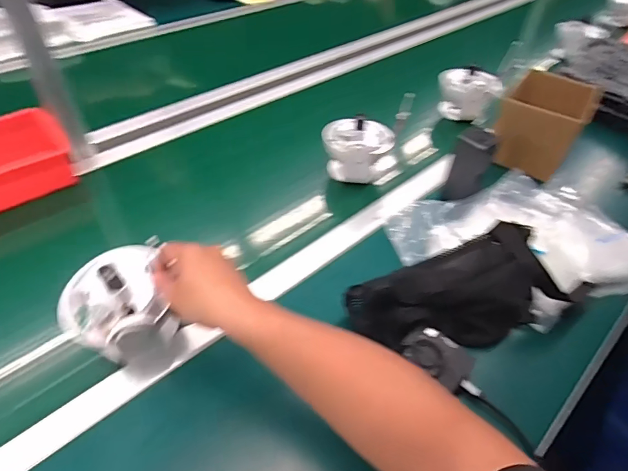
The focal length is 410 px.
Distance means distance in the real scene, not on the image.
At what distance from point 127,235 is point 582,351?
2.842 ft

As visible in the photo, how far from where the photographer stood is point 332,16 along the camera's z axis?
1.704 meters

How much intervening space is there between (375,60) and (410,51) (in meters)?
0.149

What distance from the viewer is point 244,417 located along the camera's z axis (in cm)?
51.0

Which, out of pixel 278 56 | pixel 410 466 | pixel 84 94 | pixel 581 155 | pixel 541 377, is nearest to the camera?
pixel 410 466

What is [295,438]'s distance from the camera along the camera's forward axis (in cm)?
50.0

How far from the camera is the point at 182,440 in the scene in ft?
1.600

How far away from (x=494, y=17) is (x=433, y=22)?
340mm

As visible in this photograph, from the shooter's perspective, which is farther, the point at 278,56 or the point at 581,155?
the point at 278,56

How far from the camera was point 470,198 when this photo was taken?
2.227 ft

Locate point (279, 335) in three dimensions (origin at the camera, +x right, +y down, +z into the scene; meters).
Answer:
(-0.031, 0.090, 0.367)

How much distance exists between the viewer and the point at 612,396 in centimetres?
85.0

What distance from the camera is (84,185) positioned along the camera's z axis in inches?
29.93

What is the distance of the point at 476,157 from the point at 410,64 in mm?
948

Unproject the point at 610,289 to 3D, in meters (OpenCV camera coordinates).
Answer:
(0.428, 0.078, 0.588)

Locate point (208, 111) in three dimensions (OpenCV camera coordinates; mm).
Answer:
(-237, -278, 920)

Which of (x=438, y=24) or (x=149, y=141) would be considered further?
(x=438, y=24)

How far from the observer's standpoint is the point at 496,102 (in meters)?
0.843

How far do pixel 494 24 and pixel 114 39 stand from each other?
1.352m

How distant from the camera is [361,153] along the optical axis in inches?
26.66

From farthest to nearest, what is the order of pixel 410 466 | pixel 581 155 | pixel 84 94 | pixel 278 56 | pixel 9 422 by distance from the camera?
pixel 278 56, pixel 84 94, pixel 581 155, pixel 9 422, pixel 410 466

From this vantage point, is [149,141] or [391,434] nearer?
[391,434]

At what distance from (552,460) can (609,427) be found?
0.211 metres
